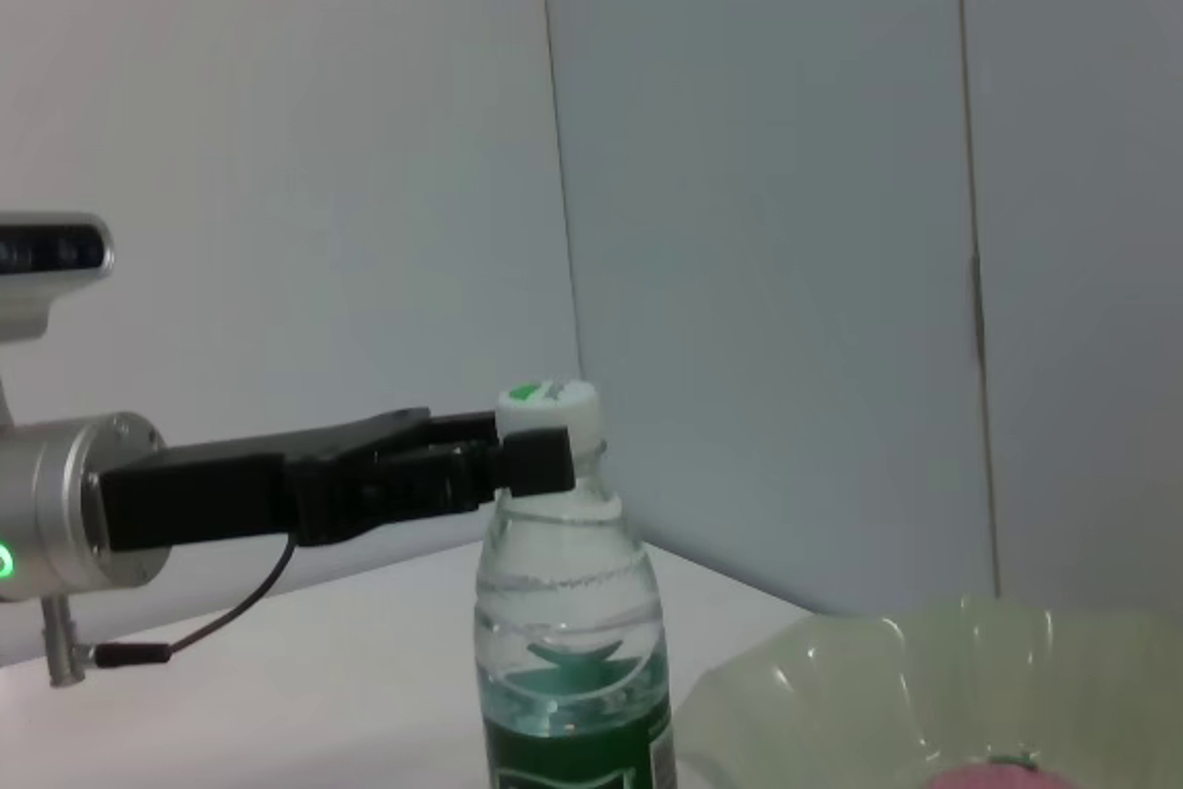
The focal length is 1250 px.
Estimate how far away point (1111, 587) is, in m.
0.519
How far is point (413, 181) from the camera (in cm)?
84.0
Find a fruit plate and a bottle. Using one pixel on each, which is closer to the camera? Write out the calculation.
Fruit plate: pixel (1113, 700), depth ~ 48.5 cm
Bottle: pixel (568, 618), depth ~ 36.3 cm
Comparison: 36.3 < 48.5
Closer to the camera: bottle
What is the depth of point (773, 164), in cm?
67.7
